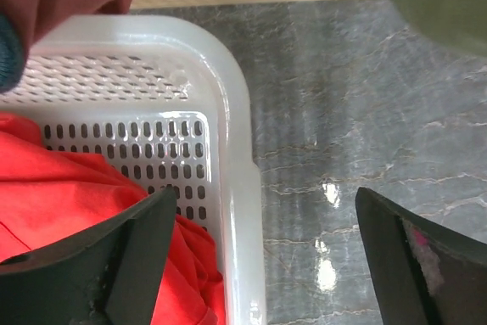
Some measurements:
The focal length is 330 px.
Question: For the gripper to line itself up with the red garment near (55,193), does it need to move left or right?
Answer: Left

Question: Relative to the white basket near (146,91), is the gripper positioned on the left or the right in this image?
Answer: Right

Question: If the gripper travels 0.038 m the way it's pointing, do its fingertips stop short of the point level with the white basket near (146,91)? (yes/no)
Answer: Yes

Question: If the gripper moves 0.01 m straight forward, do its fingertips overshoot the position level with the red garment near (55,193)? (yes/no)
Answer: No

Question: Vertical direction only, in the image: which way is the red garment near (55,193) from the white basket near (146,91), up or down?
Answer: Down

